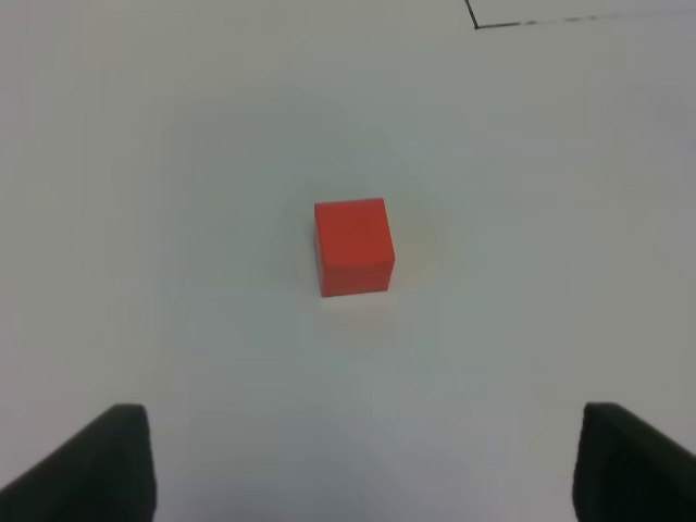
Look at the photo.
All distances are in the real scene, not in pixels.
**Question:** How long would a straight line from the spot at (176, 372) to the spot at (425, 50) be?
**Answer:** ~28.5 cm

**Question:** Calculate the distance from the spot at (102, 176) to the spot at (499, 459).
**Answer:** ~29.0 cm

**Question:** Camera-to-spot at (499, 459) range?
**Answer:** ~34.5 cm

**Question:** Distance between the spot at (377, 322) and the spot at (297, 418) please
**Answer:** ~7.1 cm

